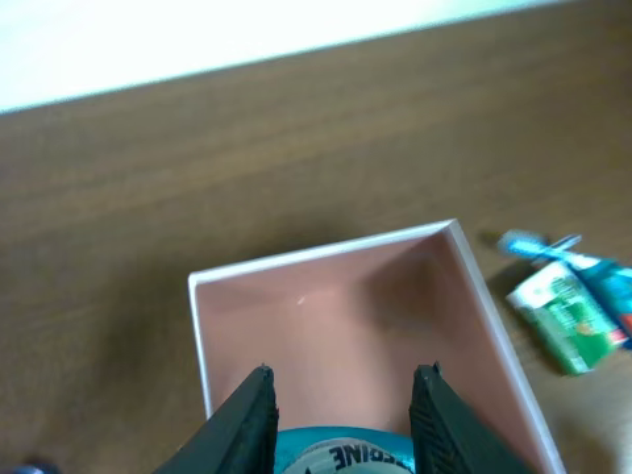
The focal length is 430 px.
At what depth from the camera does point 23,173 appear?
0.418 meters

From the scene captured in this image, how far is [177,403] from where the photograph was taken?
0.333 metres

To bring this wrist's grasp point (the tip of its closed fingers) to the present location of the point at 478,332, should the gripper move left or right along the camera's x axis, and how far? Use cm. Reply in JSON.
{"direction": "right", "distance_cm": 10.7}

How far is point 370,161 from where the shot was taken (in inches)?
17.74

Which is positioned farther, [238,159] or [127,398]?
[238,159]

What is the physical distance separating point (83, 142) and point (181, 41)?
0.142 meters

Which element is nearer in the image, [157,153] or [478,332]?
[478,332]

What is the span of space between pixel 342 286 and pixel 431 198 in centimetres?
13.7

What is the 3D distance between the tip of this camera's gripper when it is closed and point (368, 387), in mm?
267

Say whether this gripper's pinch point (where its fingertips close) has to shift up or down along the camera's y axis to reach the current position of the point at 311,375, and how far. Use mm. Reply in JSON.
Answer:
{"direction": "down", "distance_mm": 78}

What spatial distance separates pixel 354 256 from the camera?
323 millimetres

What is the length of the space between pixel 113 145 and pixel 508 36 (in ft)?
1.682

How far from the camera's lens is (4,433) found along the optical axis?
31.9cm

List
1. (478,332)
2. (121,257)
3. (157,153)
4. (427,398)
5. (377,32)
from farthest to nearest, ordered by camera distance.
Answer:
1. (377,32)
2. (157,153)
3. (121,257)
4. (478,332)
5. (427,398)

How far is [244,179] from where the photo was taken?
16.93 inches

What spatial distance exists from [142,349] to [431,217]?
286 millimetres

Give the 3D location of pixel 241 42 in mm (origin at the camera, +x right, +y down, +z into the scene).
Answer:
(-82, -215, 479)

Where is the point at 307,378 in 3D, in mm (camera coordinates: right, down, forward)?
(-6, 114, 346)

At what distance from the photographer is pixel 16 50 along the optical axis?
0.402 meters

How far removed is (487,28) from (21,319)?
622 millimetres

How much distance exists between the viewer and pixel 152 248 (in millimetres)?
391

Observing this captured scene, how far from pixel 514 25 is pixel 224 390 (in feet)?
1.932

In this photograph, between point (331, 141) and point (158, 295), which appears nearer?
point (158, 295)

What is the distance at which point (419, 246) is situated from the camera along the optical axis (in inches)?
13.14

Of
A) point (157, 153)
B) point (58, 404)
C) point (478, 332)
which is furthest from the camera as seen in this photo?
point (157, 153)

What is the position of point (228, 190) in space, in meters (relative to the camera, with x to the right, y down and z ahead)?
(-0.084, -0.045, 0.423)

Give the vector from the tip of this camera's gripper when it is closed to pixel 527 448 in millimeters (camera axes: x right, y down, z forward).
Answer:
(127, 100, 163)
